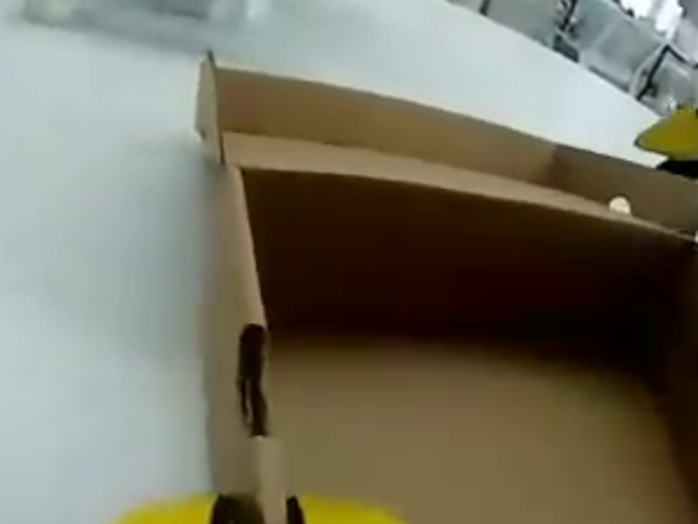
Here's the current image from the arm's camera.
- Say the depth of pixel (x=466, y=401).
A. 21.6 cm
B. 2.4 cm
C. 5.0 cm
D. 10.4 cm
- A. 21.6 cm
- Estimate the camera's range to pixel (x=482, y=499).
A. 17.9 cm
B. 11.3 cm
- A. 17.9 cm
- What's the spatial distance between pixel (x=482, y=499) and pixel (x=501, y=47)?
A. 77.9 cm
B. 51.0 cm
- A. 77.9 cm
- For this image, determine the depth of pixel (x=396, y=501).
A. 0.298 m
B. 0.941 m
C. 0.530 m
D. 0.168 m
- D. 0.168 m
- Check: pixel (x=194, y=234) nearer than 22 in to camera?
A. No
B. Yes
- B. Yes
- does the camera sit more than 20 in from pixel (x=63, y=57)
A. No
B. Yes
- A. No
